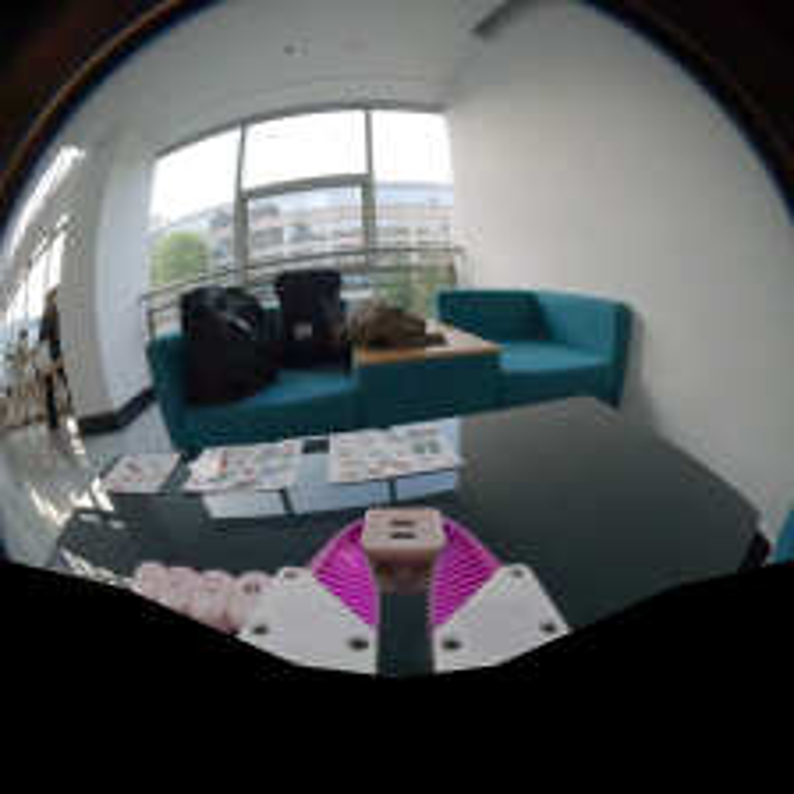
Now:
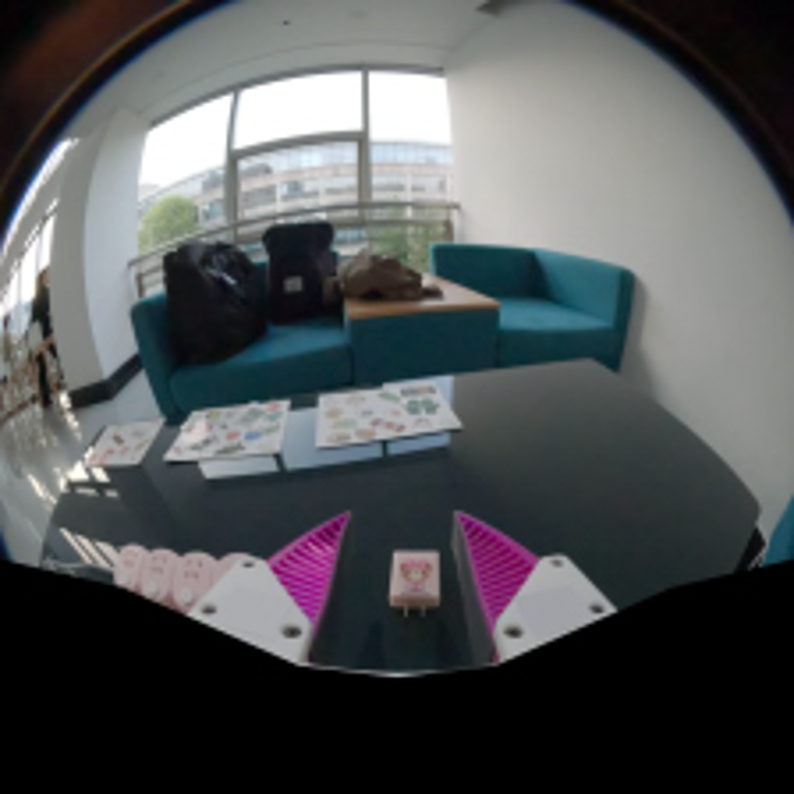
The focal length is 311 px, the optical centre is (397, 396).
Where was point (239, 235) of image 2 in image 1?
[249, 278]
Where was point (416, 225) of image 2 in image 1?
[420, 270]
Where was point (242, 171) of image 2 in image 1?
[251, 211]
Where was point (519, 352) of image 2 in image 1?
[520, 393]
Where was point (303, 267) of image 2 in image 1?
[312, 314]
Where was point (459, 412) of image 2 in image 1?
[462, 453]
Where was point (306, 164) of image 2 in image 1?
[313, 206]
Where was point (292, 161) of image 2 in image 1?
[299, 202]
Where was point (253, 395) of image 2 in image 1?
[265, 435]
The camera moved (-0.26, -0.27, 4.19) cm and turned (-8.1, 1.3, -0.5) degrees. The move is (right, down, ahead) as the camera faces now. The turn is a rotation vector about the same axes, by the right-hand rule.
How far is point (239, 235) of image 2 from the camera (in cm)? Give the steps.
Same point in image 1: (249, 278)
Lens distortion: too large to triangulate
Depth by eye ~ 233.0 cm
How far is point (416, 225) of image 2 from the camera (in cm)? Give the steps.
Same point in image 1: (420, 270)
Lens distortion: too large to triangulate
Depth by eye ~ 257.6 cm
